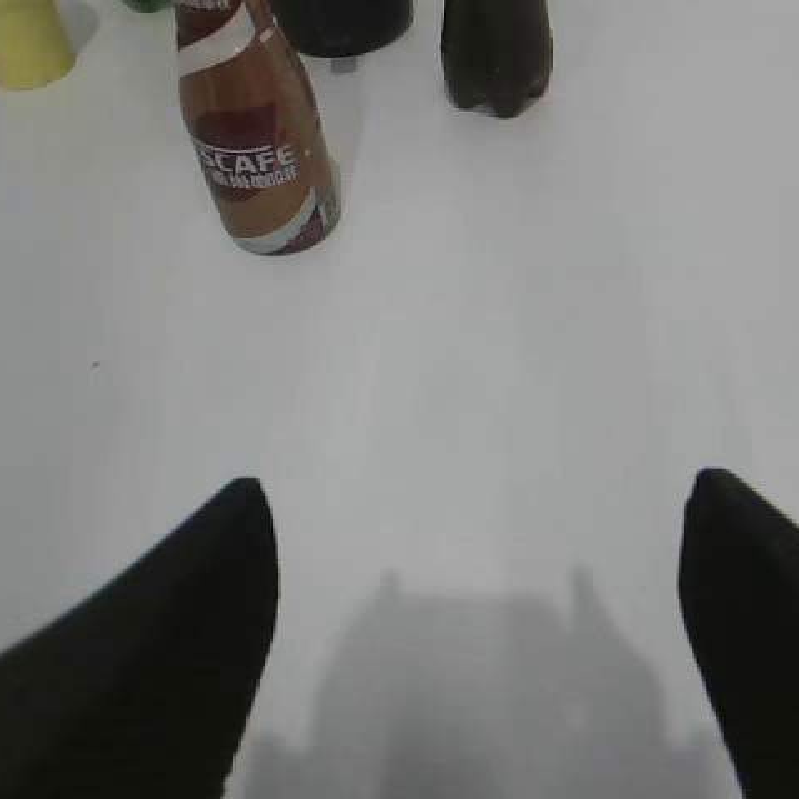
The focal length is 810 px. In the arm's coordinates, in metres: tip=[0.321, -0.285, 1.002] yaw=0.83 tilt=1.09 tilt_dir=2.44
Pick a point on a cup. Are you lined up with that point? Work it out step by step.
Cup: pixel (17, 37)
Going straight down, the gripper lands at: (517, 769)
Gap right in the picture ≈ -0.246 m
Gap up in the picture ≈ 0.354 m
Picture right, in the arm's axes = (cos(yaw), sin(yaw)) = (cos(0.83), sin(0.83)) = (0.675, 0.738)
Picture up, in the arm's axes = (-sin(yaw), cos(yaw)) = (-0.738, 0.675)
Move = gap right × picture right + gap up × picture up = -0.246 × (0.675, 0.738) + 0.354 × (-0.738, 0.675) = (-0.427, 0.057) m
New position = tip + move = (0.321, -0.285) + (-0.427, 0.057) = (-0.106, -0.228) m
Distance to move = √((-0.427)² + 0.057²) = 0.431 m
Lined up (within 0.02 m)? 0.431 ≥ 0.02, so no
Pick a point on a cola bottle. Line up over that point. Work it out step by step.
Cola bottle: pixel (495, 40)
Going straight down, the gripper lands at: (517, 769)
Gap right in the picture ≈ 0.004 m
Gap up in the picture ≈ 0.303 m
Picture right, in the arm's axes = (cos(yaw), sin(yaw)) = (cos(0.83), sin(0.83)) = (0.675, 0.738)
Picture up, in the arm's axes = (-sin(yaw), cos(yaw)) = (-0.738, 0.675)
Move = gap right × picture right + gap up × picture up = 0.004 × (0.675, 0.738) + 0.303 × (-0.738, 0.675) = (-0.221, 0.207) m
New position = tip + move = (0.321, -0.285) + (-0.221, 0.207) = (0.100, -0.078) m
Distance to move = √((-0.221)² + 0.207²) = 0.303 m
Lined up to begin with (within 0.02 m)? 0.303 ≥ 0.02, so no
